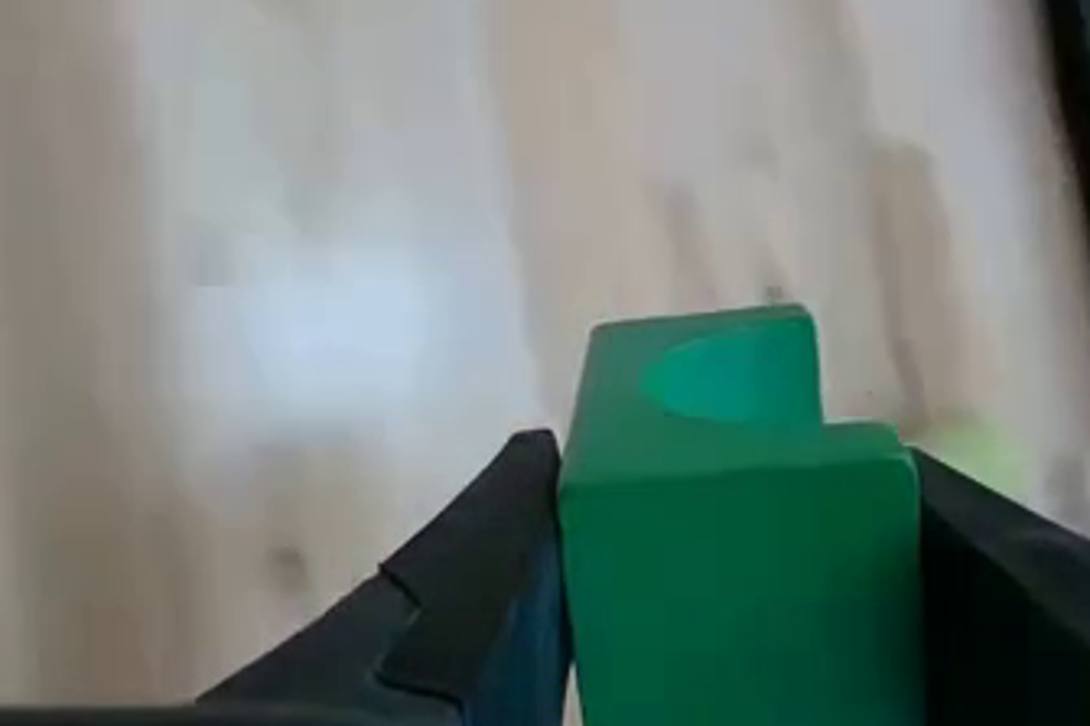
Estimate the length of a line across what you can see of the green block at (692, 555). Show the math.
Real span ≈ 2.9 cm
Opposite edges: (568, 568), (918, 533)
Span in the image = √((918 − 568)² + (568 − 533)²) = 352 px
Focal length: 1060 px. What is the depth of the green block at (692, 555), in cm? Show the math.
Distance from the camera = focal length × real span / span in the image = 1060 × 2.9 / 352 = 8.7 cm
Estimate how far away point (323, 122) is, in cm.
27.5
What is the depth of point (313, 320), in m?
0.266
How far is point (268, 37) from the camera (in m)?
0.271
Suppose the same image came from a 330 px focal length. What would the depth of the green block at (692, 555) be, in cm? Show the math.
Distance from the camera = focal length × real span / span in the image = 330 × 2.9 / 352 = 2.7 cm
